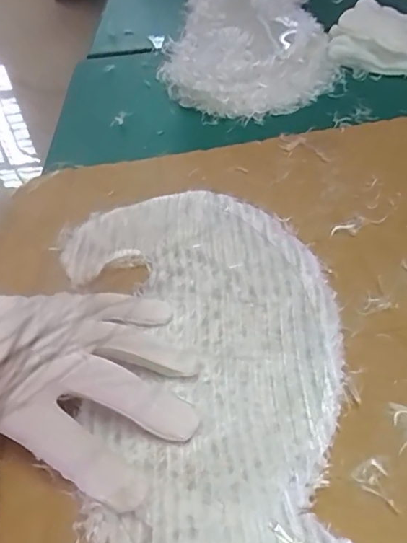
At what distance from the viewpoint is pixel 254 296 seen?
0.290 metres

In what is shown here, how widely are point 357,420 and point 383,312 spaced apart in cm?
6.9

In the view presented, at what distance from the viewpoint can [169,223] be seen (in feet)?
1.126

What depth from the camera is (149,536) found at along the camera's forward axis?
0.653 ft

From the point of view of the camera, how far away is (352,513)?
0.200m

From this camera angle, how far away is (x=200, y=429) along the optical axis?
233mm

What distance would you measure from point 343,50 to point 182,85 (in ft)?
0.541

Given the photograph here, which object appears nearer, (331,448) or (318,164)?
(331,448)

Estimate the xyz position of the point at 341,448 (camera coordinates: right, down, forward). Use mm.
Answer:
(62, 79, 219)

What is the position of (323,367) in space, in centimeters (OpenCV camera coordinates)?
(6.0, 4.8, 24.7)

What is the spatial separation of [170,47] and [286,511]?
0.435 m

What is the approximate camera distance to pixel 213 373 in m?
0.254

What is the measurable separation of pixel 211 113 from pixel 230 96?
0.026m

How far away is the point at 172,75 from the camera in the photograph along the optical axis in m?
0.483

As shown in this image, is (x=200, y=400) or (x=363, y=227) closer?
(x=200, y=400)

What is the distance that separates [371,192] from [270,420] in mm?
184

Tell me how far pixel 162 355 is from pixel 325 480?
100 millimetres

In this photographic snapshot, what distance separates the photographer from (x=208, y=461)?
0.728 ft

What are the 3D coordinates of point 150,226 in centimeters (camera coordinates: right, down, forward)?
(-3.6, -3.0, 34.2)

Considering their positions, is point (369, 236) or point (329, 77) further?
point (329, 77)

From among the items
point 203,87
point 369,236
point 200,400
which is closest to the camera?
point 200,400

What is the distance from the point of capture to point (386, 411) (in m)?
0.229

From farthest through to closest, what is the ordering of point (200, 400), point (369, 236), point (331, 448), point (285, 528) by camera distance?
1. point (369, 236)
2. point (200, 400)
3. point (331, 448)
4. point (285, 528)
